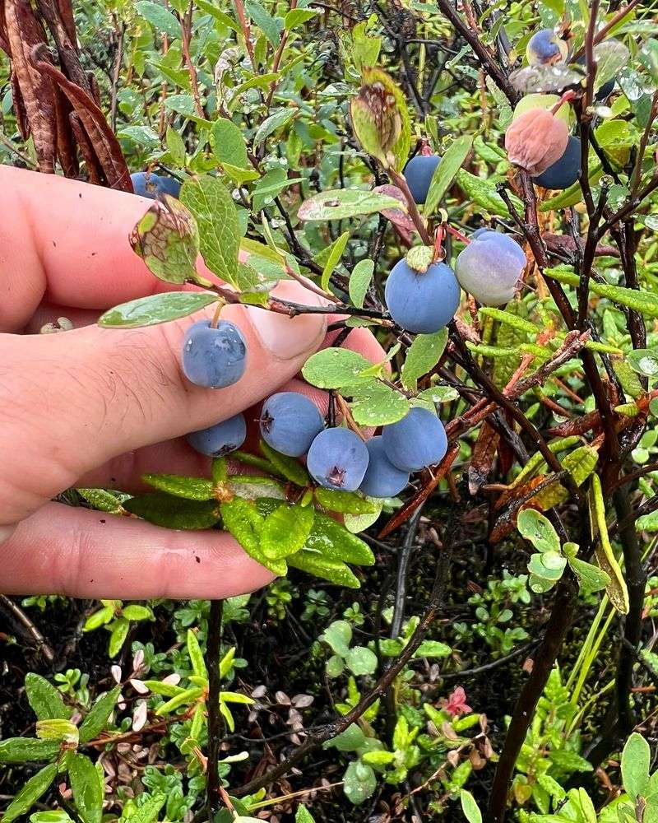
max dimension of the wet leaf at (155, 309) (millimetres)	17
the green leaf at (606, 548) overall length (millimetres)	27
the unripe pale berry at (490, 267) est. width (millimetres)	11
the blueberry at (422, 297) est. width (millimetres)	11
